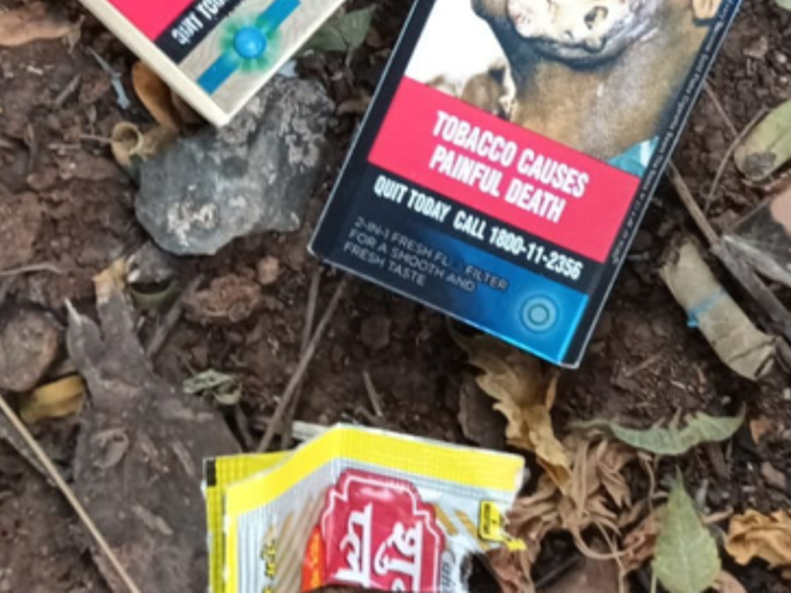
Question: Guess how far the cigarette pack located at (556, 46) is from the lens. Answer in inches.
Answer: Approximately 9.5 inches

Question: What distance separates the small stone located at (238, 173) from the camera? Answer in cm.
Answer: Approximately 24.8 centimeters

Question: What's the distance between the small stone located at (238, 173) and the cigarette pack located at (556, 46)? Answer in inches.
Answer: Approximately 2.1 inches

